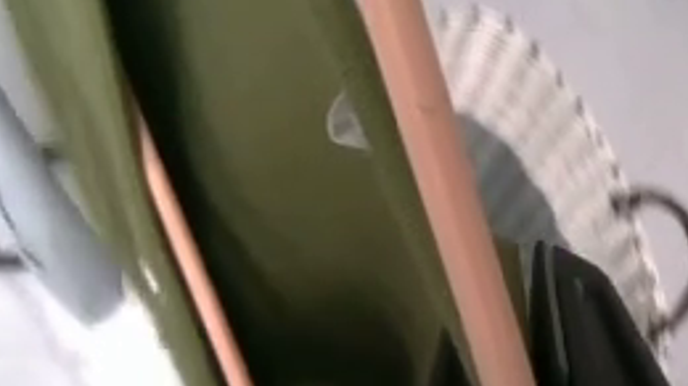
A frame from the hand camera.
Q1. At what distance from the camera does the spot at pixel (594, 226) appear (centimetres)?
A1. 88.4 centimetres

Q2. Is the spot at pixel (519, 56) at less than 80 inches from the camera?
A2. yes

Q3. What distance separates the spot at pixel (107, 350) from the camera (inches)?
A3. 43.9 inches

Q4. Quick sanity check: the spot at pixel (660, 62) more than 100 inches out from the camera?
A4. no

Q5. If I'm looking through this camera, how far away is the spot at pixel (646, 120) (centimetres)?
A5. 143.8 centimetres

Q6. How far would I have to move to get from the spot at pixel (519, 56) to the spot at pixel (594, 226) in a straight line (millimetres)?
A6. 192 millimetres

